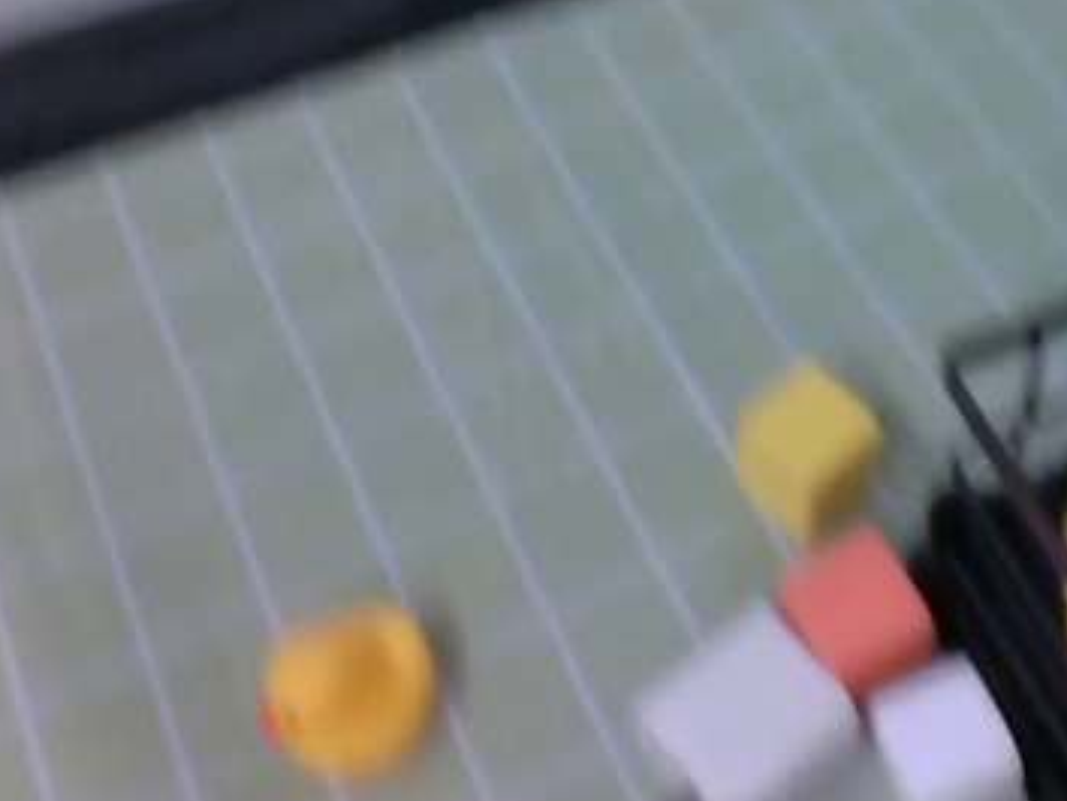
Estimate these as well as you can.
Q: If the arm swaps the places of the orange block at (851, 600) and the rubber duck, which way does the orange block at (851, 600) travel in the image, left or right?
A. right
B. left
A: B
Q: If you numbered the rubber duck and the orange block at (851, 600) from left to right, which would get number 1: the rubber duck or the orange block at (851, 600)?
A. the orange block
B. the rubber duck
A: B
